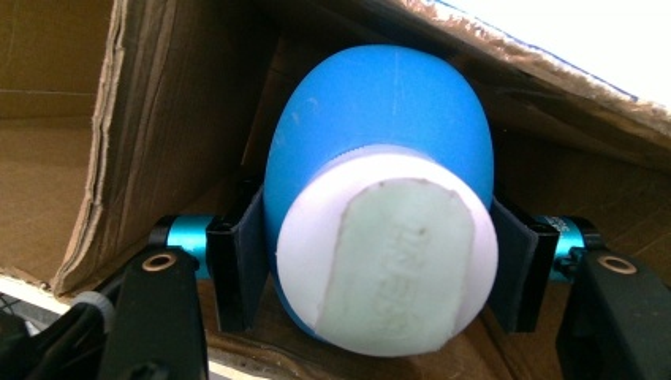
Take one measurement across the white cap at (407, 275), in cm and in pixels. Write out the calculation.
Actual size ~ 3.9 cm
Opposite edges: (312, 180), (461, 329)
Size in pixels = sqrt((461 - 312)**2 + (329 - 180)**2) = 211 px
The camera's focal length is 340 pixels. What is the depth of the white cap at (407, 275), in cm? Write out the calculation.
Distance = focal length * actual size / size in pixels = 340 * 3.9 / 211 = 6.3 cm
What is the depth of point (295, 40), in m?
0.216
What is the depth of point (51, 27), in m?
0.170
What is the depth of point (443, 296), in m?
0.062
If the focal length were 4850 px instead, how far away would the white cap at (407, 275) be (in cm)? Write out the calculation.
Distance = focal length * actual size / size in pixels = 4850 * 3.9 / 211 = 89.6 cm
